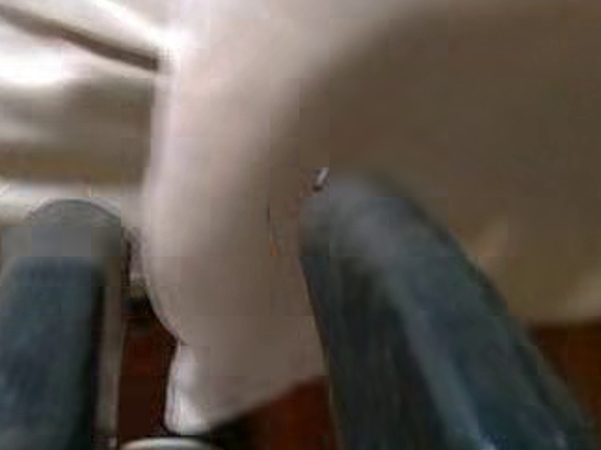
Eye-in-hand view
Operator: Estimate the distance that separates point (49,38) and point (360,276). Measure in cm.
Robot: 18cm
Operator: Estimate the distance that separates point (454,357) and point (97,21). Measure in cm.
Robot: 19cm
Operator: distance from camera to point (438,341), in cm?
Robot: 6cm
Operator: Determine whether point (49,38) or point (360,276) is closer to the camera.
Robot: point (360,276)
